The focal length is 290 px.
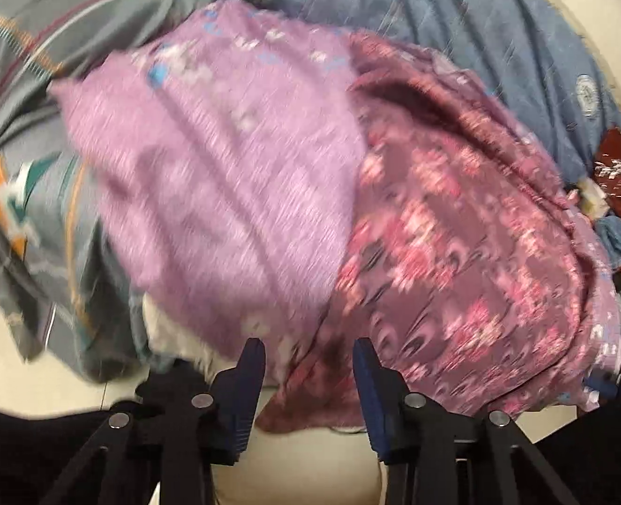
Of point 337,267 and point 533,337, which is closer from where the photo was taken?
point 337,267

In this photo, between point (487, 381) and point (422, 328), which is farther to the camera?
point (487, 381)

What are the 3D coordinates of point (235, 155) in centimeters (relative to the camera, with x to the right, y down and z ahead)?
(-4.2, -5.5, 15.3)

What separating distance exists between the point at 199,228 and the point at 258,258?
0.032m

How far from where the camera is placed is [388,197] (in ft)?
0.585

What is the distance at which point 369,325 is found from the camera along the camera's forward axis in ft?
0.498

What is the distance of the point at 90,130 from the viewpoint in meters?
0.110

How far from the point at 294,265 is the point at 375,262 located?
0.149ft

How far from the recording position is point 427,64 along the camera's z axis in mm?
431

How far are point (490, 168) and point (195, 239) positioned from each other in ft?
0.912

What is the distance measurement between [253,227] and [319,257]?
0.037m

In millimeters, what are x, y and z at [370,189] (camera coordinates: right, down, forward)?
(38, -40, 176)

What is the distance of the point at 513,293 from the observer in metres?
0.202

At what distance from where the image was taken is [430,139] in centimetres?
22.1

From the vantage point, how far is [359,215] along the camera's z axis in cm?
16.5

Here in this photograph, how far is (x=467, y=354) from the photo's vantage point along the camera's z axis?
0.179m

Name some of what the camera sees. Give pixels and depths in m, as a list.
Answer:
- dark floral garment [453, 246]: 0.186 m
- lilac floral sheet [228, 161]: 0.148 m
